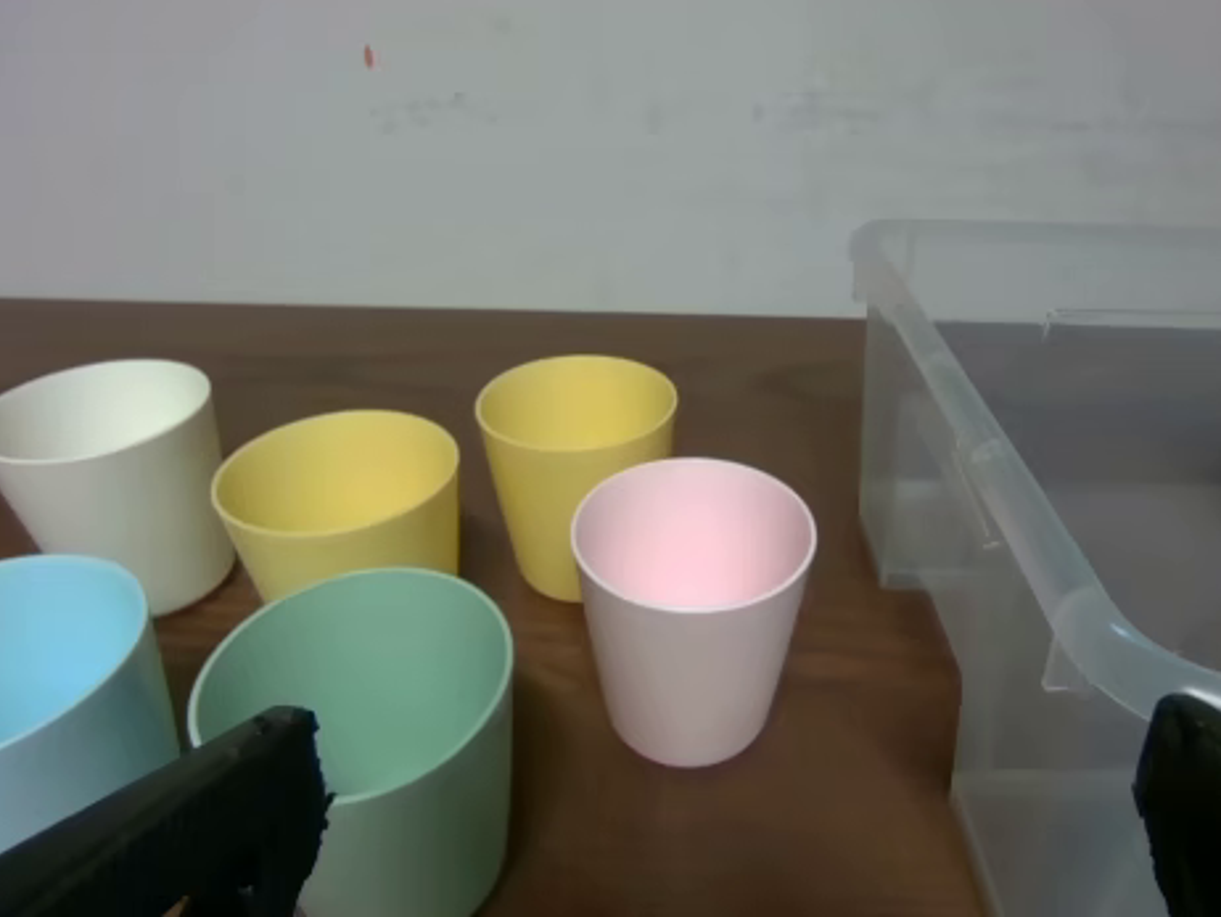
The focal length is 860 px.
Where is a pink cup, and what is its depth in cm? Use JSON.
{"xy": [693, 524], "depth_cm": 30.4}
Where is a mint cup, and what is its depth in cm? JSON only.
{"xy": [381, 651], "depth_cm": 25.3}
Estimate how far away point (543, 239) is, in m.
0.57
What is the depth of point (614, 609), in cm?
24.2
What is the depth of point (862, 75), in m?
0.52
